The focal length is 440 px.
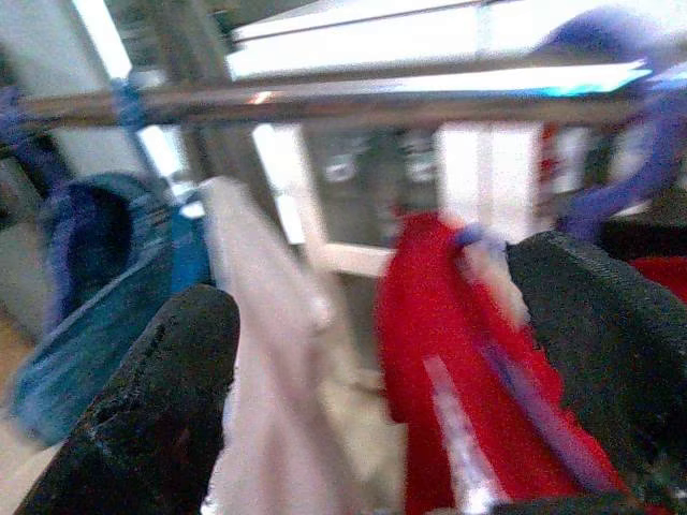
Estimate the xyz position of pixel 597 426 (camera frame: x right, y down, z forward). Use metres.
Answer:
(0.045, 0.031, 0.077)

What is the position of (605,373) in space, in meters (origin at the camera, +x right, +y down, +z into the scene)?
(0.044, 0.020, 0.073)

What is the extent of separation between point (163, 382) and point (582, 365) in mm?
73

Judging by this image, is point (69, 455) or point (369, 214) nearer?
point (69, 455)

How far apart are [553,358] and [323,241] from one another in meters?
0.798

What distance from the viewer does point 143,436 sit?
0.205 feet

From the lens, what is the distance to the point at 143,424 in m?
0.063

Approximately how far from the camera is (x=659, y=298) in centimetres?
6.6

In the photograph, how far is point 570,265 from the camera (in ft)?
0.266

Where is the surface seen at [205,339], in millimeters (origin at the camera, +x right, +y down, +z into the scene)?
(-27, 17, 84)

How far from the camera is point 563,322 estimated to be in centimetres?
8.6

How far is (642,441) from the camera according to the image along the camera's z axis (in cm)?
6.5

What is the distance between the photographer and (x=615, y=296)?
0.226ft

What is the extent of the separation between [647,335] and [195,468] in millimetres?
72

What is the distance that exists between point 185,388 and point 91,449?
0.67 inches

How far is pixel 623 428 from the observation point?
0.070 meters

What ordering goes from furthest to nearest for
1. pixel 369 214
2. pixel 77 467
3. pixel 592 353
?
pixel 369 214
pixel 592 353
pixel 77 467

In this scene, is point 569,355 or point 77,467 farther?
point 569,355

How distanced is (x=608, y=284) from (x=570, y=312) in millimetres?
13

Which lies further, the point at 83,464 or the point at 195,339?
the point at 195,339

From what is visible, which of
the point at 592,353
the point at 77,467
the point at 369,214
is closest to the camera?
the point at 77,467

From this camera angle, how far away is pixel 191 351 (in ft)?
0.256
